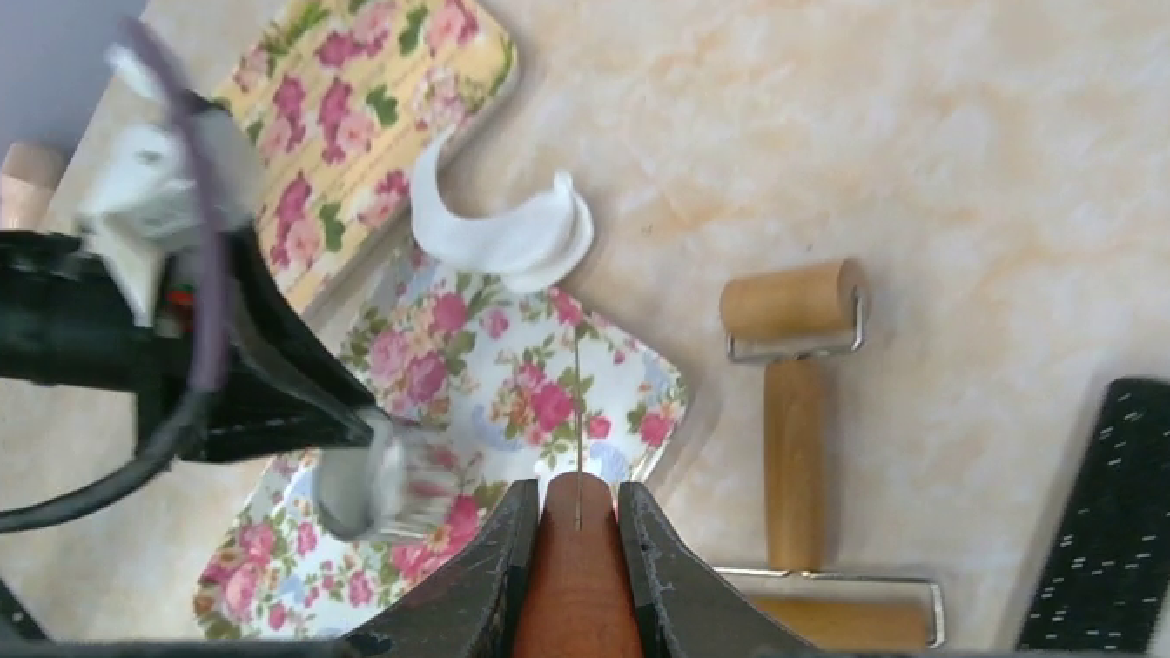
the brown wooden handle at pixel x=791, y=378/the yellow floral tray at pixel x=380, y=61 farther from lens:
yellow floral tray
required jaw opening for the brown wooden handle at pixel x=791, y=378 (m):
0.025
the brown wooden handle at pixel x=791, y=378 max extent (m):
0.089
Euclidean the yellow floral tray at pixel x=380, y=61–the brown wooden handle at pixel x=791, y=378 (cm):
36.6
